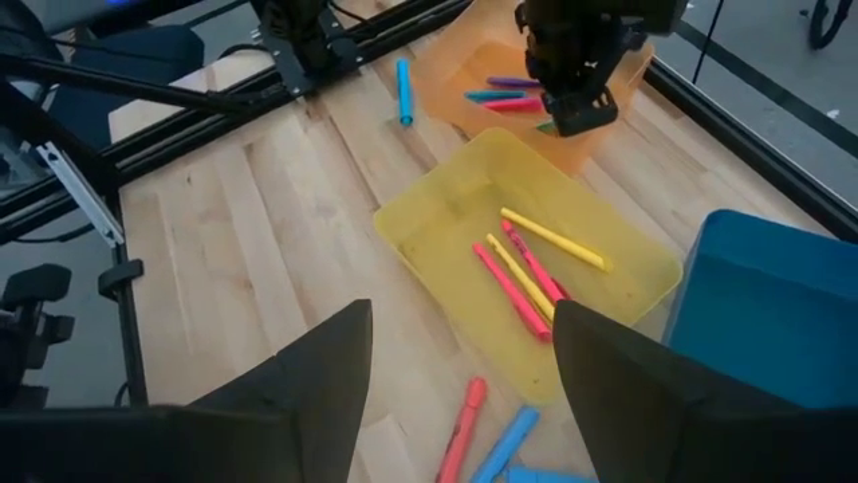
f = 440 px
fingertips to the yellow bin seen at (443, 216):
42.4 cm
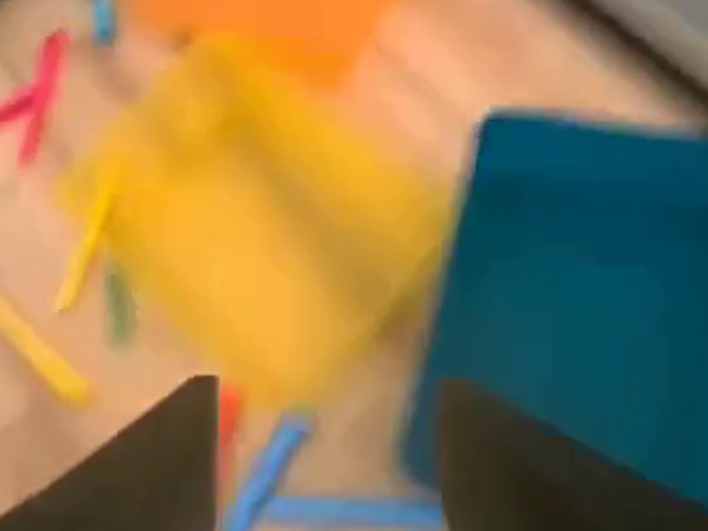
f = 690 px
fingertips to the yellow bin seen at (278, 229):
44.1 cm
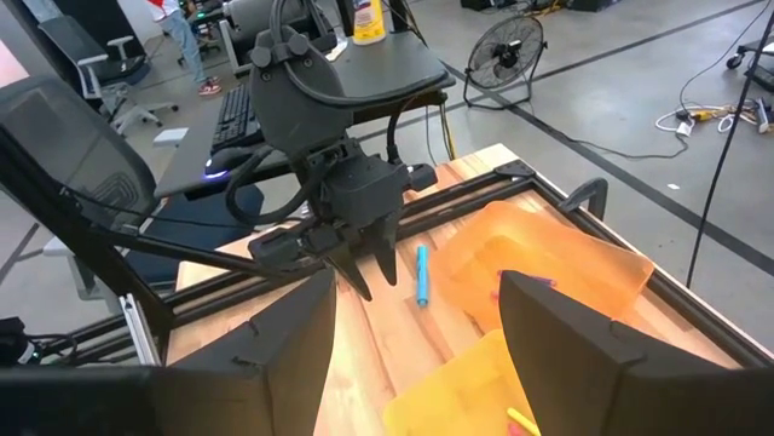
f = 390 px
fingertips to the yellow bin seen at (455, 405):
44.6 cm
